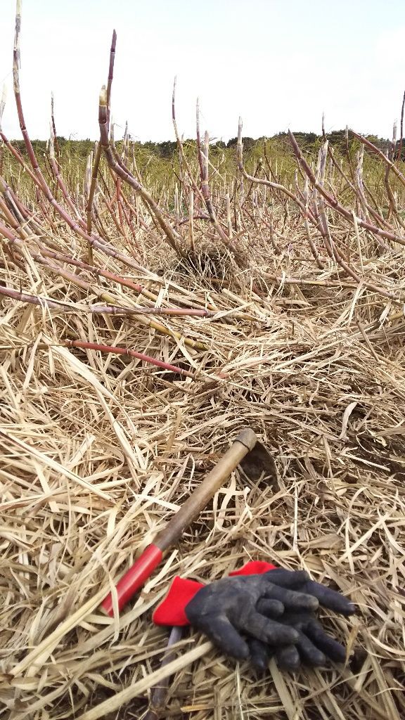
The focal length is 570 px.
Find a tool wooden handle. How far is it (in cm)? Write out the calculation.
Location: (179, 521)
Edge pixels: (106, 612), (253, 432)
Apparent size = sqrt((253 - 106)^2 + (612 - 432)^2) = 232 px
Physical size ≈ 31.3 cm
Depth = focal length * physical size / apparent size = 570 * 31.3 / 232 = 76.9 cm
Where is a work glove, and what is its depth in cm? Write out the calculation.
Location: (248, 609)
Edge pixels: (154, 612), (351, 605)
Apparent size = sqrt((351 - 154)^2 + (612 - 605)^2) = 197 px
Physical size ≈ 22.4 cm
Depth = focal length * physical size / apparent size = 570 * 22.4 / 197 = 64.8 cm
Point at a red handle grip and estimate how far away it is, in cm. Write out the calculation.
Location: (134, 578)
Edge pixels: (106, 612), (159, 547)
Apparent size = sqrt((159 - 106)^2 + (612 - 547)^2) = 84 px
Physical size ≈ 10.4 cm
Depth = focal length * physical size / apparent size = 570 * 10.4 / 84 = 70.6 cm
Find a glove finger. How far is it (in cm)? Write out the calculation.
Location: (266, 628)
Edge pixels: (235, 619), (297, 639)
Apparent size = sqrt((297 - 235)^2 + (639 - 619)^2) = 65 px
Physical size ≈ 7.1 cm
Depth = focal length * physical size / apparent size = 570 * 7.1 / 65 = 62.3 cm
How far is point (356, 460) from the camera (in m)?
0.899
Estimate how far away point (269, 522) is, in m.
0.803
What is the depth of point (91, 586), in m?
0.706
